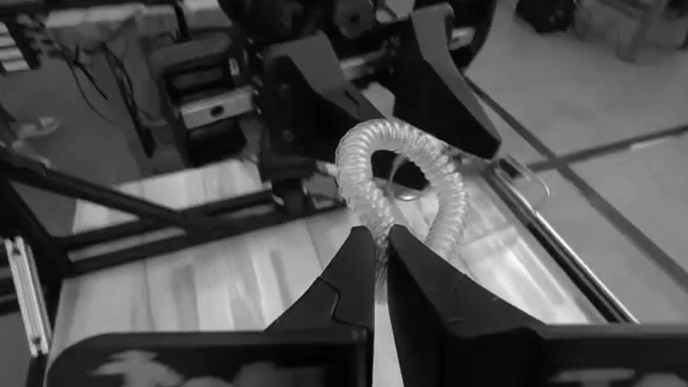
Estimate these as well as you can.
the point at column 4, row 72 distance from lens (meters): 1.374
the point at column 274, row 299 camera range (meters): 0.581
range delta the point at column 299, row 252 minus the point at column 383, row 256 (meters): 0.542
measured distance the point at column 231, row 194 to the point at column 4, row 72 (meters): 1.250
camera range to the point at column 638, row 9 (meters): 3.116
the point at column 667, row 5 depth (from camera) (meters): 3.076
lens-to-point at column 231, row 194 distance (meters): 0.723
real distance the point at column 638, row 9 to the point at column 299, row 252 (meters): 3.824
